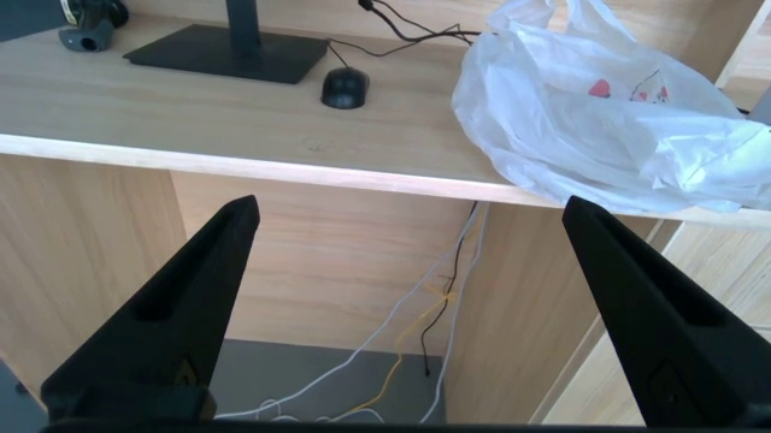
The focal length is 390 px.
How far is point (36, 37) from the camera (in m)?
0.515
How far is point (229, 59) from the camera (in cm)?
49.8
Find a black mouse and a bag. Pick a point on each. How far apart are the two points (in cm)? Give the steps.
Black mouse: pixel (346, 82), depth ~ 41.9 cm
Bag: pixel (600, 124), depth ~ 24.7 cm
Offset in the image plane ~ 19.9 cm
Depth offset = 41.9 - 24.7 = 17.2 cm
Straight-line distance = sqrt(offset in the image plane**2 + depth offset**2) = sqrt(19.9**2 + 17.2**2) = 26.3 cm
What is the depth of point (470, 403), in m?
0.872
